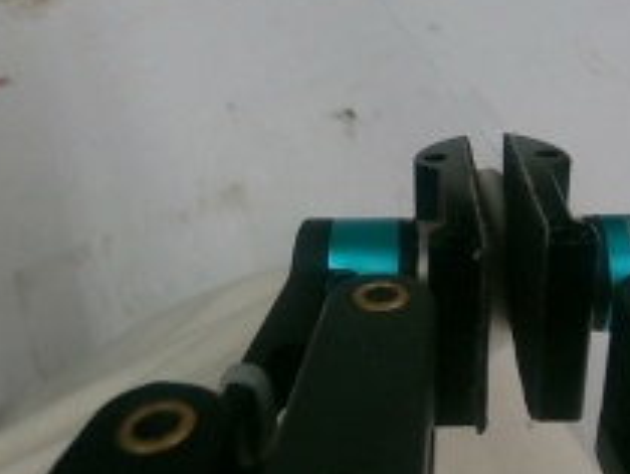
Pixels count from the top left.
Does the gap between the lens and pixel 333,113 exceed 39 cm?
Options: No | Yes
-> No
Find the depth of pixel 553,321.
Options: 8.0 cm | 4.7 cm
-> 8.0 cm
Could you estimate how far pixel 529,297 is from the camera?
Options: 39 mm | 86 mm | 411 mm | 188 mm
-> 86 mm
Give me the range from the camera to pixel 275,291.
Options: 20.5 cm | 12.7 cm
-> 20.5 cm
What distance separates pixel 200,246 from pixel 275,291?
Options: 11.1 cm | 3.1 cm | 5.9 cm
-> 3.1 cm
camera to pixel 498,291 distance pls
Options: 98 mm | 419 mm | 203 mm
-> 98 mm
